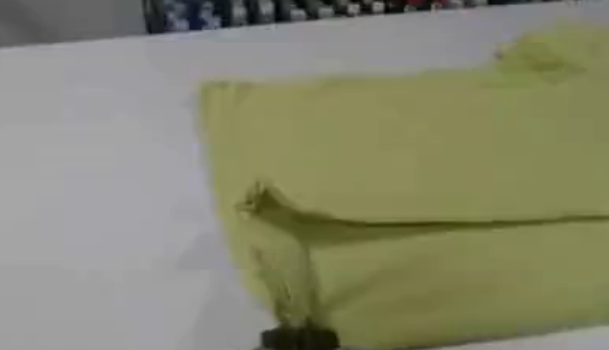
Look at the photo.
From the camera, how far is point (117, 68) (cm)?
Somewhere near 47.1 cm.

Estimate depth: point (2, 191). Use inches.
It's roughly 12.3 in from the lens.

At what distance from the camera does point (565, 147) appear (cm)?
It's about 36.5 cm away.

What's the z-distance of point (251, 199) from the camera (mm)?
Point (251, 199) sits about 299 mm away.

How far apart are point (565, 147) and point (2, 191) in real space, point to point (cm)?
My estimate is 36.9 cm.

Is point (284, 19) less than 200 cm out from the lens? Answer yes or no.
Yes.

